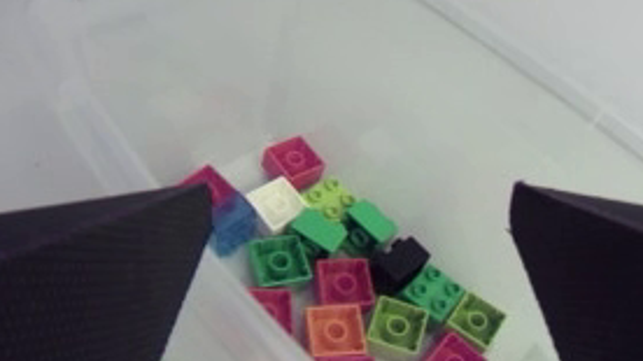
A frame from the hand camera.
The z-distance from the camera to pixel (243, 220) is 332 millimeters.
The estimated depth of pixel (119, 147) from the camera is 173 millimeters.
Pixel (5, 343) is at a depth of 51 millimeters.
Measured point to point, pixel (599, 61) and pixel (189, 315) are 426 millimeters apart.
